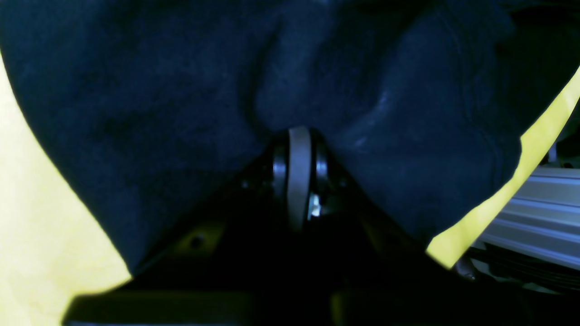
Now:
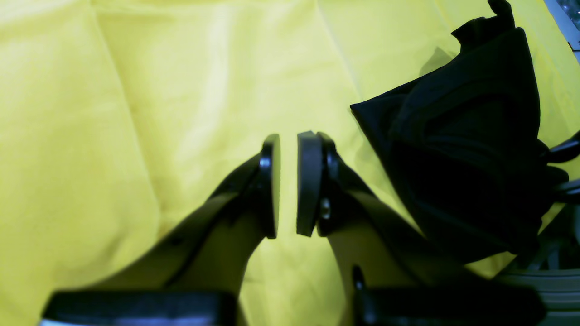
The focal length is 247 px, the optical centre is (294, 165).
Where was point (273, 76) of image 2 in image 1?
out of view
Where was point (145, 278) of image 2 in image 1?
on the gripper
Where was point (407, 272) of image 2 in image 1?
on the gripper
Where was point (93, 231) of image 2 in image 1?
out of view
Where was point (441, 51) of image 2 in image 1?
out of view
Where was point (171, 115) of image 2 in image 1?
out of view
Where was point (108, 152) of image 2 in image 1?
out of view
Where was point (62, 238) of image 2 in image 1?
out of view
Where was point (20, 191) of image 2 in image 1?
out of view
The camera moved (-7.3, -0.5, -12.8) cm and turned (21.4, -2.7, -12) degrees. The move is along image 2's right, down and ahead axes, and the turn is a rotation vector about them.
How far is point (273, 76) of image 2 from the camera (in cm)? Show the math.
Same point in image 1: out of view, so can't triangulate
Depth ~ 25.2 cm
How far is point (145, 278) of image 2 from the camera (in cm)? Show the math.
Same point in image 1: it moves with the camera, so can't triangulate
Depth ~ 5.1 cm
